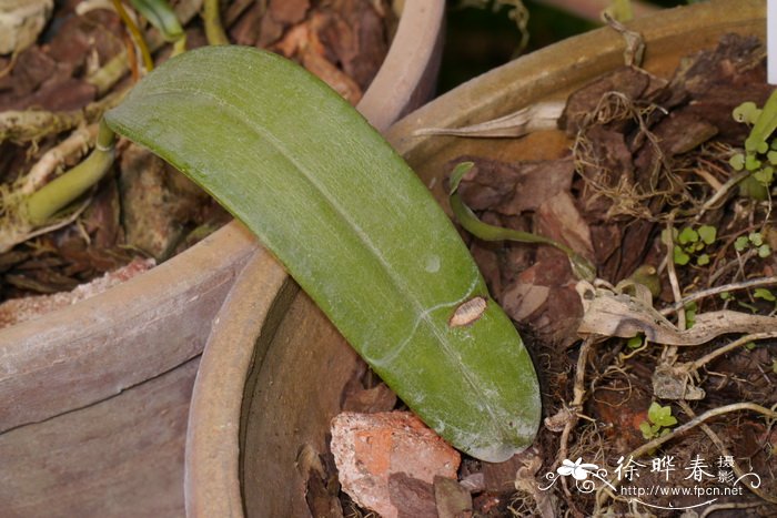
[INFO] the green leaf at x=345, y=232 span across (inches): 2
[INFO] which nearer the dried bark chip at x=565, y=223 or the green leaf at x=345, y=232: green leaf
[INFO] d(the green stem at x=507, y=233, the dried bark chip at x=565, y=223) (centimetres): 3
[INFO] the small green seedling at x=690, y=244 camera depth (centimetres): 47
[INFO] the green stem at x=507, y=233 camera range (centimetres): 46
